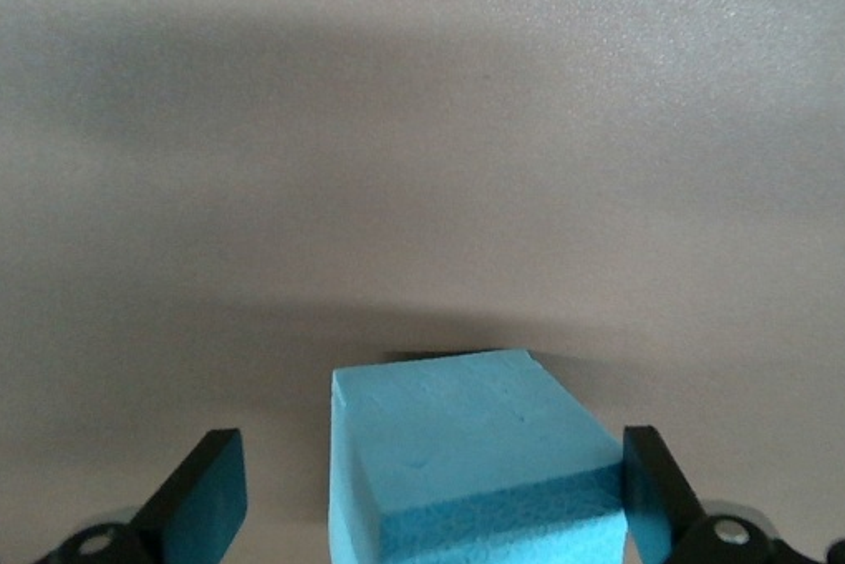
Give the depth of the light blue block relative to the camera.
[A] 24 cm
[B] 13 cm
[C] 43 cm
[D] 77 cm
=> [B] 13 cm
How far to the left or right of where the gripper is pointing is the light blue block, in cm?
=> 1 cm right.
